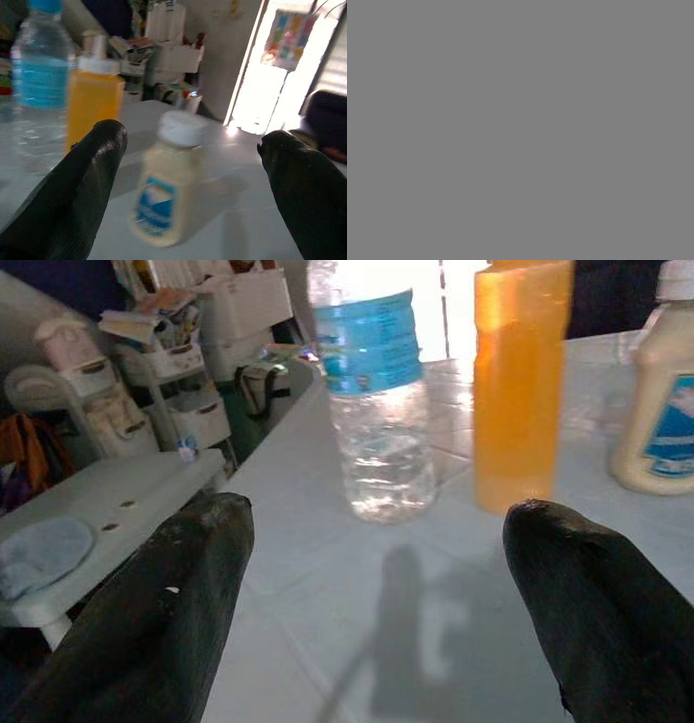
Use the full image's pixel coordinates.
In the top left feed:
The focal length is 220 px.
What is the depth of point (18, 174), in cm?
28.0
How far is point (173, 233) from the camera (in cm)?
21.2
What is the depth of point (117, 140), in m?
0.089
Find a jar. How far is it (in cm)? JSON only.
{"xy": [168, 179], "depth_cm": 19.3}
